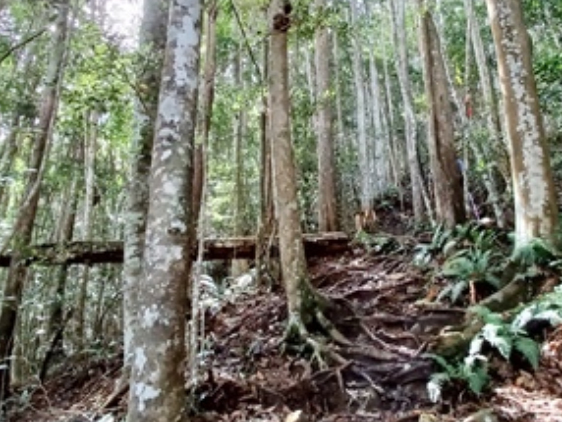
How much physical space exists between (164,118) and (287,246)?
3.10 m

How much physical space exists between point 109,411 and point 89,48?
371cm

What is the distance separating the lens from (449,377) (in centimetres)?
461

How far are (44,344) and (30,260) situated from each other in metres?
4.42

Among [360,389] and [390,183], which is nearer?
[360,389]

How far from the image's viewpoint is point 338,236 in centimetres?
930

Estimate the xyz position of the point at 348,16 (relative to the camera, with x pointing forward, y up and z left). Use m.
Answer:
(17.53, 6.41, -2.27)

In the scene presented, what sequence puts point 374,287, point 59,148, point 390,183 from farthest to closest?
point 390,183 > point 59,148 > point 374,287

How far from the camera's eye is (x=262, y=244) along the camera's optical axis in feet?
27.0

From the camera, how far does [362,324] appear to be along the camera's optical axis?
6.05 m

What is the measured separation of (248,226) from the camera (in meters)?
14.1

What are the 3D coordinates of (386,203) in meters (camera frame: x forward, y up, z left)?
(16.55, 0.26, -3.28)

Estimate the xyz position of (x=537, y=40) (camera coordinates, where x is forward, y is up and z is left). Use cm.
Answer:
(1264, 421, -632)

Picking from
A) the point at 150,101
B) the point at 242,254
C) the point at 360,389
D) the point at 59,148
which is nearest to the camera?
the point at 360,389

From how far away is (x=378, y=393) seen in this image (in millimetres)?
4869

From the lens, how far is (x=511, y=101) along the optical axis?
5930 millimetres

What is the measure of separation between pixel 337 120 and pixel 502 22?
11.4 m

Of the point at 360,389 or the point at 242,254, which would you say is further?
the point at 242,254

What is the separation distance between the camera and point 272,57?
245 inches

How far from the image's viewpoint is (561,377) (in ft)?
14.2

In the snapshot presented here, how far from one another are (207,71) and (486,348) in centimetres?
422

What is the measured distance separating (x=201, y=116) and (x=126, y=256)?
2159 mm
